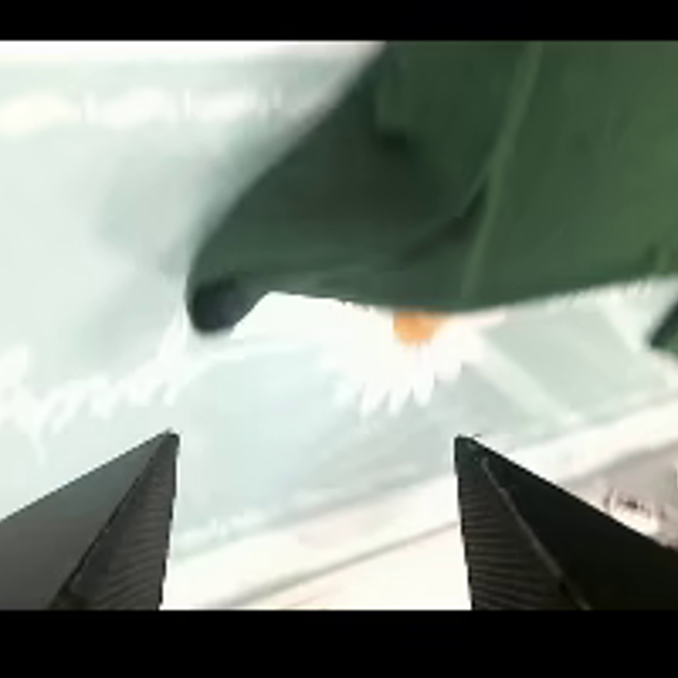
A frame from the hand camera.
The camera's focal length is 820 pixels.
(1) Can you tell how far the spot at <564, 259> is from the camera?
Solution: Roughly 0.454m from the viewpoint.
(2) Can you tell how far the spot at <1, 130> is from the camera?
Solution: Roughly 0.261m from the viewpoint.
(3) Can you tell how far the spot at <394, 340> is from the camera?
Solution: Roughly 0.416m from the viewpoint.
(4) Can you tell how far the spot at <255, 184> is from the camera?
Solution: Roughly 0.323m from the viewpoint.
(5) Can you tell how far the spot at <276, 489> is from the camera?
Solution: Roughly 0.434m from the viewpoint.
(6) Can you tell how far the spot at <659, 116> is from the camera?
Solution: Roughly 0.427m from the viewpoint.
